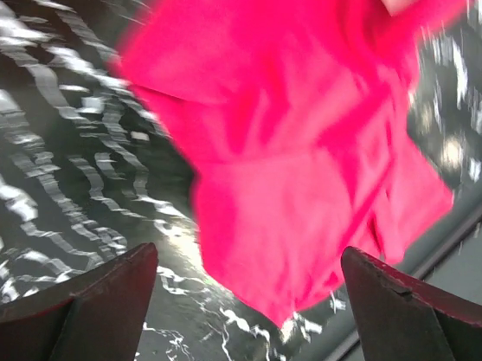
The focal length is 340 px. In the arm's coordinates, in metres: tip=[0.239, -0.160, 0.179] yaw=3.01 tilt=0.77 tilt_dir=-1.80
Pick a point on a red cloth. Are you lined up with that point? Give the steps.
Red cloth: at (280, 96)
Where the gripper would land, going straight down: (234, 213)
Offset right in the image ≈ 0.038 m
Offset up in the image ≈ 0.101 m
Image right, in the arm's axes = (cos(yaw), sin(yaw)) = (cos(3.01), sin(3.01)) = (-0.991, 0.131)
Image up, in the arm's axes = (-sin(yaw), cos(yaw)) = (-0.131, -0.991)
Move = offset right × image right + offset up × image up = 0.038 × (-0.991, 0.131) + 0.101 × (-0.131, -0.991) = (-0.051, -0.095) m
New position = tip + move = (0.239, -0.160) + (-0.051, -0.095) = (0.188, -0.255) m
Distance to move = √((-0.051)² + (-0.095)²) = 0.108 m
Lined up (within 0.02 m)? 0.108 ≥ 0.02, so no
